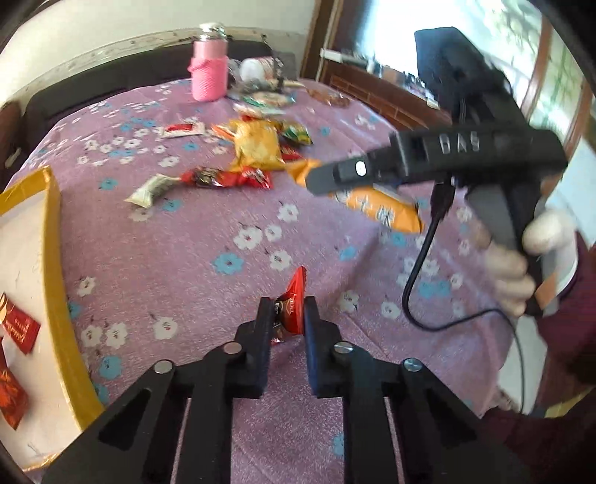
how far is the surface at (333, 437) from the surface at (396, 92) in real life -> Approximately 119.7 cm
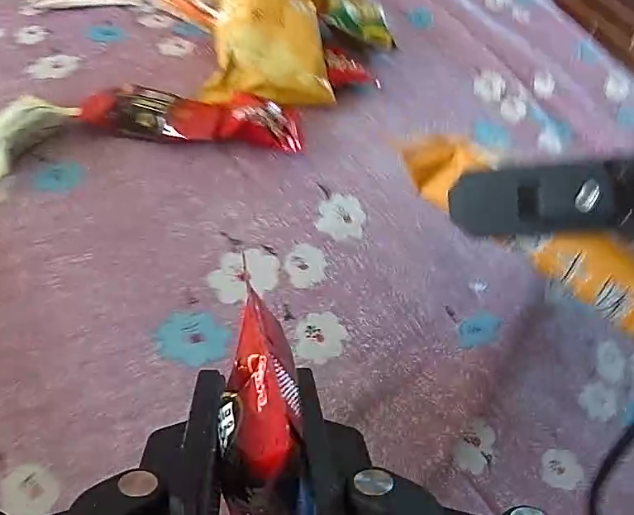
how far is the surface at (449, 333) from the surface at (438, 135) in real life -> Approximately 12.1 cm
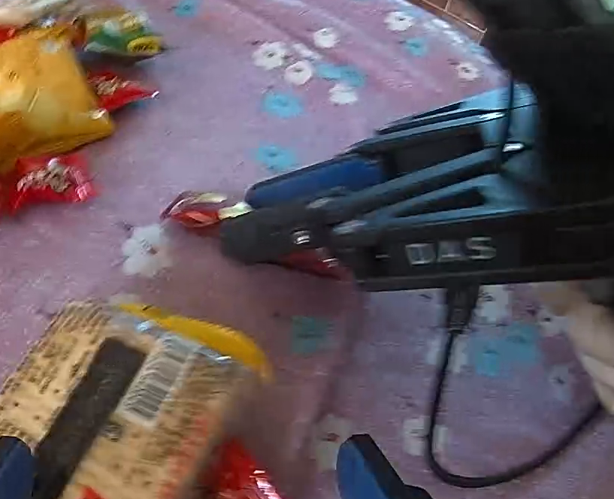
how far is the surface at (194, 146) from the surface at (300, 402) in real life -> Approximately 13.2 cm
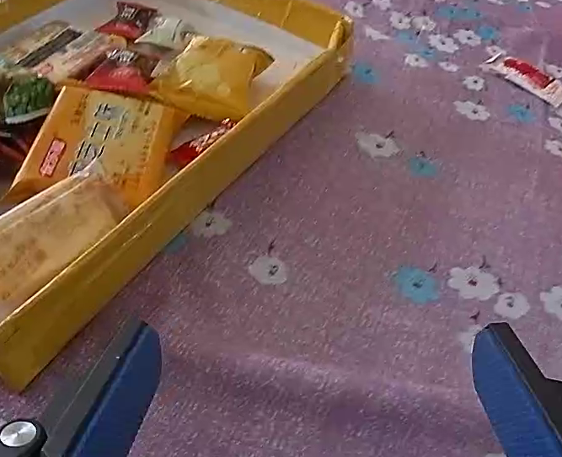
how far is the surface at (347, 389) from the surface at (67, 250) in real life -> Approximately 12.6 cm
